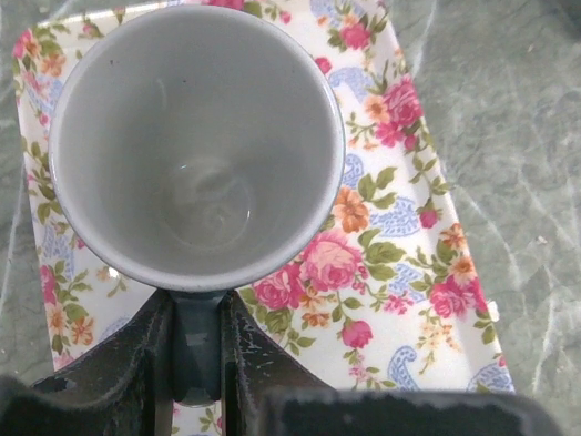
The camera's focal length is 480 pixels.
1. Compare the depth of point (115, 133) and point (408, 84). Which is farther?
Point (408, 84).
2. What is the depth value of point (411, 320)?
260 millimeters.
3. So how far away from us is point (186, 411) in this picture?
226 millimeters.
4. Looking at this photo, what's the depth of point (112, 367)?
80 millimeters.
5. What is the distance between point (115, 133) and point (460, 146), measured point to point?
223 millimeters.
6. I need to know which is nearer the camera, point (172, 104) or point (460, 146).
Point (172, 104).
